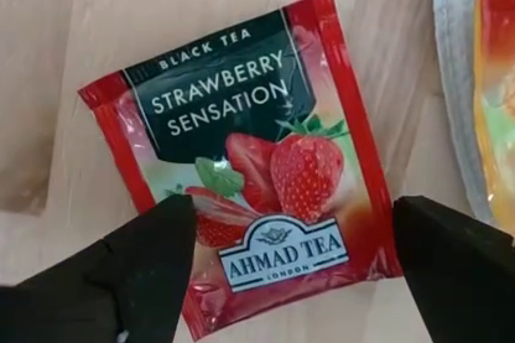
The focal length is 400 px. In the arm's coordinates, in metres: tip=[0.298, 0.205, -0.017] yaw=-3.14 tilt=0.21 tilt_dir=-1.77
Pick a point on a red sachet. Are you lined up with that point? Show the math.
Red sachet: pixel (248, 159)
Spot straight below the gripper: (294, 202)
Error right in the picture: about -0.013 m
Error up in the picture: about 0.016 m
Picture right, in the arm's axes = (cos(yaw), sin(yaw)) = (cos(-3.14), sin(-3.14)) = (-1.000, -0.002)
Picture up, in the arm's axes = (-sin(yaw), cos(yaw)) = (0.002, -1.000)
Move = error right * picture right + error up * picture up = -0.013 * (-1.000, -0.002) + 0.016 * (0.002, -1.000) = (0.013, -0.016) m
New position = tip + move = (0.298, 0.205) + (0.013, -0.016) = (0.311, 0.189) m
Length of the move = sqrt(0.013^2 + (-0.016)^2) = 0.021 m
Lined up (within 0.02 m)? 0.021 >= 0.02, so no
